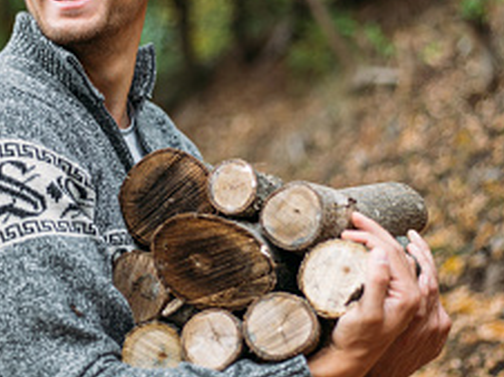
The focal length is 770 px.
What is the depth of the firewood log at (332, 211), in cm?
179.8
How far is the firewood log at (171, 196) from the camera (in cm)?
178.9
